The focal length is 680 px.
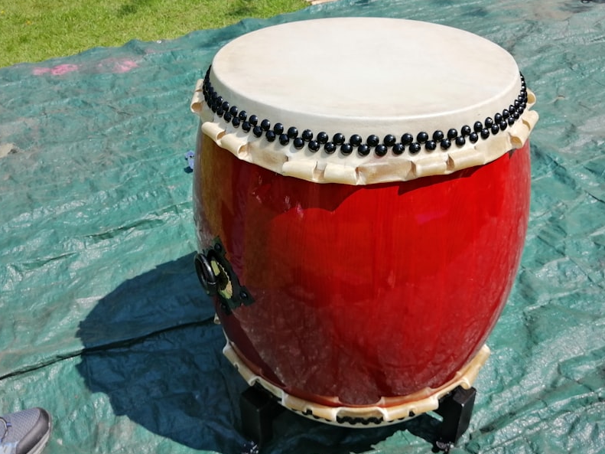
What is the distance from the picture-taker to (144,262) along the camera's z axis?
8.03ft

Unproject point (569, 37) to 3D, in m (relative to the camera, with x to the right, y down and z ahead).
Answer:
(1.51, -1.07, 3.80)

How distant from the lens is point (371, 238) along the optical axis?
1304 millimetres

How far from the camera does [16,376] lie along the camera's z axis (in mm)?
2041

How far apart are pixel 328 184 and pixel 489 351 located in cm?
85

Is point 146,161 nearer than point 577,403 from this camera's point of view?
No

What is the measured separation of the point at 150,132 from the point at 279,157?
1998 millimetres

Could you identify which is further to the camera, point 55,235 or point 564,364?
point 55,235

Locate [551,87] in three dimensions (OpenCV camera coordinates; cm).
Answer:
(125, -70, 338)

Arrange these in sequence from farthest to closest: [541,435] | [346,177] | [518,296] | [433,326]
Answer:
[518,296] > [541,435] > [433,326] > [346,177]

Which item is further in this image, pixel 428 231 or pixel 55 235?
pixel 55 235

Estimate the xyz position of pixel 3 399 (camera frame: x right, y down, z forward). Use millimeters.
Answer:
(-866, 498, 1991)

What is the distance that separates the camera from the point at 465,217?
4.39 ft

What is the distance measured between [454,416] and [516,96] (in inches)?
32.9

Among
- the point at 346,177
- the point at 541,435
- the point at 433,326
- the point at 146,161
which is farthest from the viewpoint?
the point at 146,161

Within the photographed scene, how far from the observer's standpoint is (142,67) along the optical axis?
3.66 metres

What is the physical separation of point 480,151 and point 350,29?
550mm

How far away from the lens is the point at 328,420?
1.65 metres

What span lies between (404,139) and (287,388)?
0.74 m

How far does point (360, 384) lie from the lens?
1568mm

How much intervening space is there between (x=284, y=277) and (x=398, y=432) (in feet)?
2.37

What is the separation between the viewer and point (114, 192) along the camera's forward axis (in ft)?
8.96

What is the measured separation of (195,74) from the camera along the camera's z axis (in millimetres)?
3556
